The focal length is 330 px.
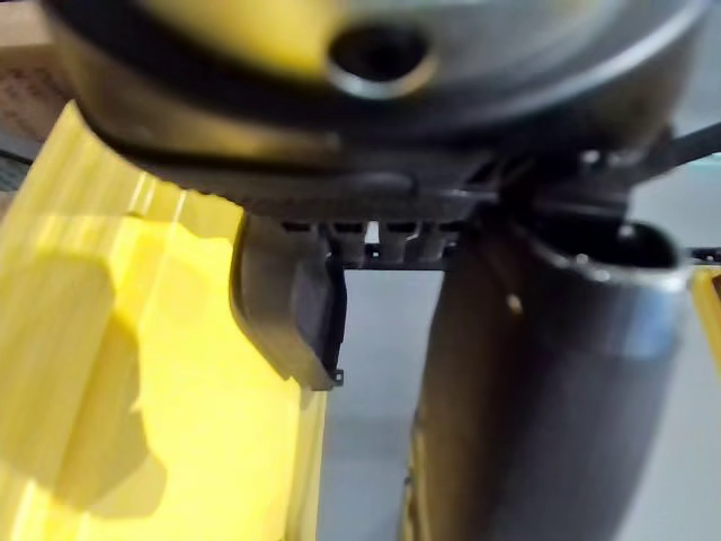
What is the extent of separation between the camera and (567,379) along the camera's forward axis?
0.158ft

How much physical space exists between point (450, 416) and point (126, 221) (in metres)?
0.120

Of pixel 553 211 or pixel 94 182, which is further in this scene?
pixel 94 182

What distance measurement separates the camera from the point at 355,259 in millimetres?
132

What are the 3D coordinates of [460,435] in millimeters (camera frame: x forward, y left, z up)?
(62, -16, -26)

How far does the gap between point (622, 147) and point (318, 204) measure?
49 mm

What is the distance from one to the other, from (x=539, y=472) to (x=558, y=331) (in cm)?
2.4

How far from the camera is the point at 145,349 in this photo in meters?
0.118

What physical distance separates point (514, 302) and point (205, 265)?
14.6 cm

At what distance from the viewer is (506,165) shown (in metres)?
0.050

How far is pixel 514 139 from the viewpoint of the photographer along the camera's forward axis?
1.83 inches

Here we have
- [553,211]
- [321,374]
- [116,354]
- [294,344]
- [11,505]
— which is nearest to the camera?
[553,211]

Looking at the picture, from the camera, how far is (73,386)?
9.3 cm

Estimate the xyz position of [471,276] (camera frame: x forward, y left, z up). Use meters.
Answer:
(0.059, -0.017, 0.003)

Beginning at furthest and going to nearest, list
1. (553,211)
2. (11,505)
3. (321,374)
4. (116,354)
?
(321,374) > (116,354) > (11,505) > (553,211)

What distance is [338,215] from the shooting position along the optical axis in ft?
0.227

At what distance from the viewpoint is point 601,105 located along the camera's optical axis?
0.044m

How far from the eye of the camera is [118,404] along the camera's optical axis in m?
0.106

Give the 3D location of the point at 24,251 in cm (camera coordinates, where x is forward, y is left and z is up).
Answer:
(10.5, 11.1, 1.3)

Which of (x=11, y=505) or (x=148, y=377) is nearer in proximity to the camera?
(x=11, y=505)

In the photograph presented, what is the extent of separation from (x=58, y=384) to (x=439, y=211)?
0.111 metres

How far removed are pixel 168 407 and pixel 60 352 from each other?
1.76 inches

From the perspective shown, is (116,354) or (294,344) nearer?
(116,354)
